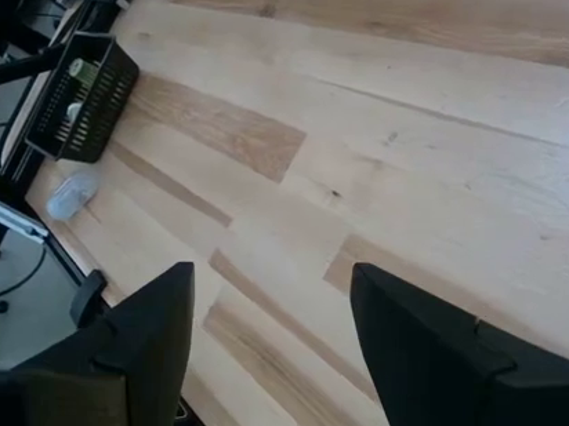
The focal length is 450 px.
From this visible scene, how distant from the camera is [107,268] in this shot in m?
0.455

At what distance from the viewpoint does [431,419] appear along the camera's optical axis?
75 mm

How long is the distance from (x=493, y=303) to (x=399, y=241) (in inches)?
2.49

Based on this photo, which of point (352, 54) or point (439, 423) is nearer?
point (439, 423)

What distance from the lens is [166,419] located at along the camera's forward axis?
8.0 cm

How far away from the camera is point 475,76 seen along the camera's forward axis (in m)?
0.298

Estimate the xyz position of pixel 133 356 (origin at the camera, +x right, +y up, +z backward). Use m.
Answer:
(-0.022, -0.020, -0.062)

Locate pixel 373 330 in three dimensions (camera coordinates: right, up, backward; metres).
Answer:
(0.018, -0.024, -0.095)

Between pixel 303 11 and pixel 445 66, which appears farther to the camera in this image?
pixel 303 11

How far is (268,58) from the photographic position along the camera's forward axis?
407 millimetres

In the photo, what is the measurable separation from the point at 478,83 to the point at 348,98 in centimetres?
9.0

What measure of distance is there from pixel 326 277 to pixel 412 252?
0.060 metres

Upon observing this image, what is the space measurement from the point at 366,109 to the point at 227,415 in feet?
0.810

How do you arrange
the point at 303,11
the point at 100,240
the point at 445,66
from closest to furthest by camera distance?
the point at 445,66
the point at 303,11
the point at 100,240

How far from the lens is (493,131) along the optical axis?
0.283 metres

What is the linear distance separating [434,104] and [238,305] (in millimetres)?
202

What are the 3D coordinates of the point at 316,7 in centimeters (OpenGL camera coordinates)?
(2.7, 17.9, -39.1)

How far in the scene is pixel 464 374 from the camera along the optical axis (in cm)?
6.6

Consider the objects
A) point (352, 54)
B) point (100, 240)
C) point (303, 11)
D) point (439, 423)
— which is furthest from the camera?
point (100, 240)

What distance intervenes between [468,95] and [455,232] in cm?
8.9

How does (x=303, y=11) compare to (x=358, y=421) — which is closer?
(x=358, y=421)

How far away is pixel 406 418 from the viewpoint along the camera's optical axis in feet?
0.275

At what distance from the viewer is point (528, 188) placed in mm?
265
